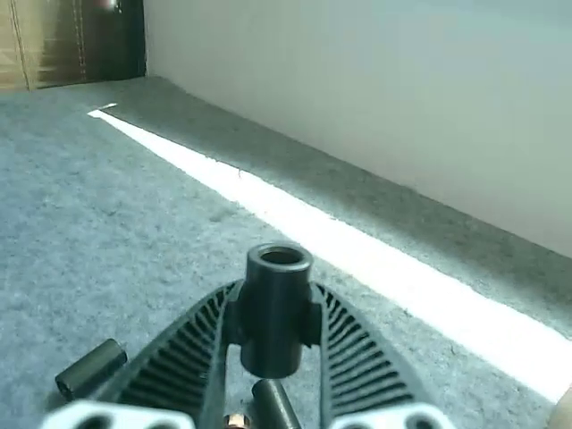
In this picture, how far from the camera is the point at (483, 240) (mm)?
422mm.
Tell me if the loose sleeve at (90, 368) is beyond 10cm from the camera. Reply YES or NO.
YES.
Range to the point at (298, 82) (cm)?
55cm.
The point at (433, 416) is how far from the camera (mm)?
73mm.
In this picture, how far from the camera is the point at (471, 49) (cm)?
41cm.
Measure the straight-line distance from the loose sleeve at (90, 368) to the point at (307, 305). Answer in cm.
17cm.
